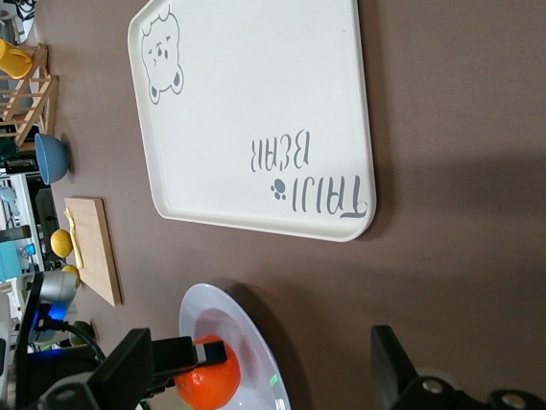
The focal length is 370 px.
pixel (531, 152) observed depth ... 17.9 cm
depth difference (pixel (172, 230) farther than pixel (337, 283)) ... 24.2 cm
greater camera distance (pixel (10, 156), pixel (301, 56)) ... Pixel (10, 156)
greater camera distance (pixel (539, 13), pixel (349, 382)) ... Pixel (349, 382)
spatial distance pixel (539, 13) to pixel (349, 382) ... 28.8 cm
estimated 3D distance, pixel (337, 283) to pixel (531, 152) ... 17.2 cm
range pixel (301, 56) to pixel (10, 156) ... 108.5 cm
